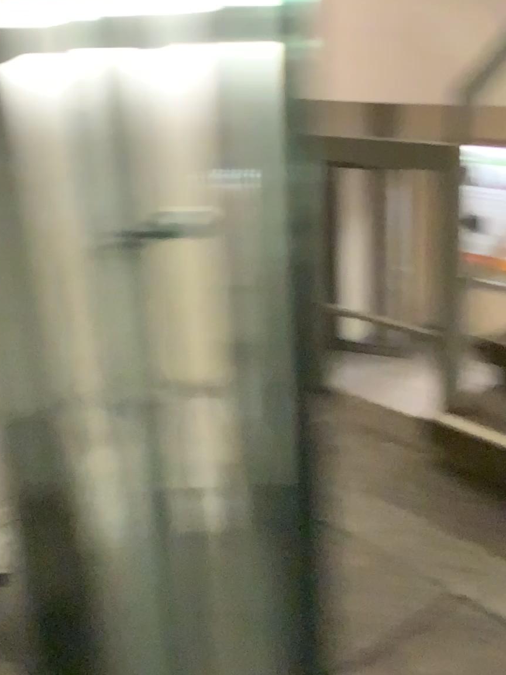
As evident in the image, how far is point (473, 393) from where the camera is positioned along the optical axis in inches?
111

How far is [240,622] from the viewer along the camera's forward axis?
90.2 inches

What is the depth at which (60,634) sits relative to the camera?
2.25m

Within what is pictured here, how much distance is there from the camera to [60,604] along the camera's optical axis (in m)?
2.37

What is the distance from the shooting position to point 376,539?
8.29ft

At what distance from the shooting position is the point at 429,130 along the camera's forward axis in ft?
9.17

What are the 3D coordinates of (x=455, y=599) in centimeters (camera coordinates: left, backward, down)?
(-48, -225, 63)

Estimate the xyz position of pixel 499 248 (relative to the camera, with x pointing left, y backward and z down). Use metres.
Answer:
(-0.69, -2.66, -0.25)

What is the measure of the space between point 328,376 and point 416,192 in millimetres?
804

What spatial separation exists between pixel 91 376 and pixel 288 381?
2.59m

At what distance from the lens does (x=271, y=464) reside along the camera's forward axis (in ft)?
9.35

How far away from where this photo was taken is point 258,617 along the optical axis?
233 cm

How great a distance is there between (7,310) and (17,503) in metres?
0.61

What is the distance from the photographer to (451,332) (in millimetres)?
2786

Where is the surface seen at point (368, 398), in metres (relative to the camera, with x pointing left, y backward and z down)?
(-0.39, -3.22, 0.21)
